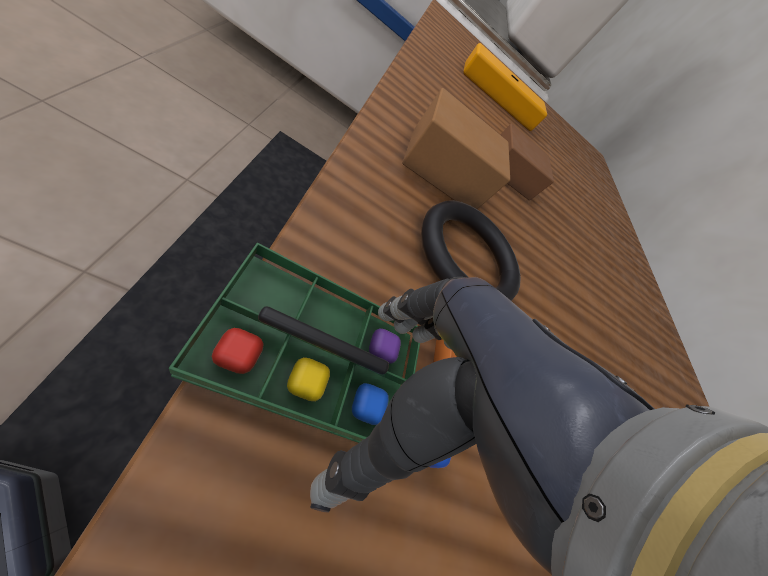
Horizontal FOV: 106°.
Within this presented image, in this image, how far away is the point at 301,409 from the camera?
338mm

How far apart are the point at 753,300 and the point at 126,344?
253.9cm

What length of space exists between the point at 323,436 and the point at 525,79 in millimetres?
2197

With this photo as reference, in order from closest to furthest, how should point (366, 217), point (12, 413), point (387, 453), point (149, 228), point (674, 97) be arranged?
point (387, 453)
point (366, 217)
point (12, 413)
point (149, 228)
point (674, 97)

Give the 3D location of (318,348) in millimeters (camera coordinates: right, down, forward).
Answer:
(-86, 79, 380)

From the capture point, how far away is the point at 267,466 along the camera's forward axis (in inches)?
11.94

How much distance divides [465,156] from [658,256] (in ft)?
5.889

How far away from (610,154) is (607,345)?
2414 mm

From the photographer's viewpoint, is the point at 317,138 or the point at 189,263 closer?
the point at 189,263

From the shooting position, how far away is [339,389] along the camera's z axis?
0.370m

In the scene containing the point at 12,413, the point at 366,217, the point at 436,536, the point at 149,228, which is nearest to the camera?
the point at 436,536

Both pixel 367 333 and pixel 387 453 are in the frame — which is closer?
pixel 387 453

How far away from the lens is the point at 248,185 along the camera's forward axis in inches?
61.09

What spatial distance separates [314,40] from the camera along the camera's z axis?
1.816 meters

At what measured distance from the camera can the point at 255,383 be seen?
0.327 meters

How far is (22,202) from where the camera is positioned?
105.7cm

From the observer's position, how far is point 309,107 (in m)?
2.125

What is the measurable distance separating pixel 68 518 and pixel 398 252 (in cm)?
115.7

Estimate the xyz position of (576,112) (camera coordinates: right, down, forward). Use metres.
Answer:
(2.061, -1.879, 3.110)

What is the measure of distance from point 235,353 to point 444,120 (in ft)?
1.941

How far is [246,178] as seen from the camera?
1.565m

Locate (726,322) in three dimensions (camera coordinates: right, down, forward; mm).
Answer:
(1553, 156, 1317)

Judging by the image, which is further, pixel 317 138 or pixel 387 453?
pixel 317 138
